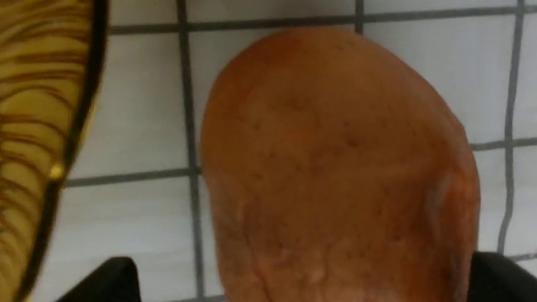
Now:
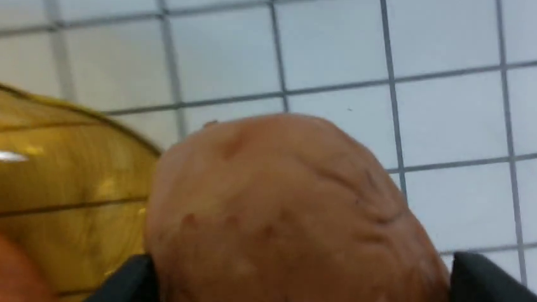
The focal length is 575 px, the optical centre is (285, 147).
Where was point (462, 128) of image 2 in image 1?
out of view
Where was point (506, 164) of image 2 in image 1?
out of view
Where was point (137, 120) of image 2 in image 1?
out of view
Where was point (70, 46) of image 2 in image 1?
out of view
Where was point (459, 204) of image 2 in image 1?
out of view
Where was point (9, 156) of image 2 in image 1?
out of view
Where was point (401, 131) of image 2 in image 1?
out of view
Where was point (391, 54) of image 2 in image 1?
out of view
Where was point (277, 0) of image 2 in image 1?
out of view
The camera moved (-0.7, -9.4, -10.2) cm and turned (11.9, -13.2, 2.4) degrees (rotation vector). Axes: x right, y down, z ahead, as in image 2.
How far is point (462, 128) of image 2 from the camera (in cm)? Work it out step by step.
Match in image 1: out of view, so can't triangulate
Depth ~ 24.8 cm
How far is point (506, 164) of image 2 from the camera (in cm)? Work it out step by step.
Match in image 1: out of view, so can't triangulate
Depth ~ 24.9 cm
